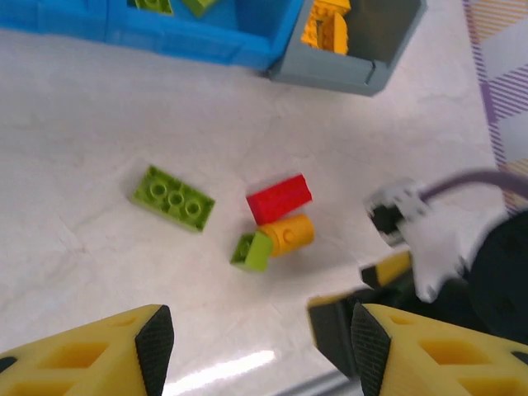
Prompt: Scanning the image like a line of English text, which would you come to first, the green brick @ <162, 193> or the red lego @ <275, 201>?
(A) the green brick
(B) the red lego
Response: A

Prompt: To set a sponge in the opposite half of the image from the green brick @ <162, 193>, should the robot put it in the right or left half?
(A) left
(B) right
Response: B

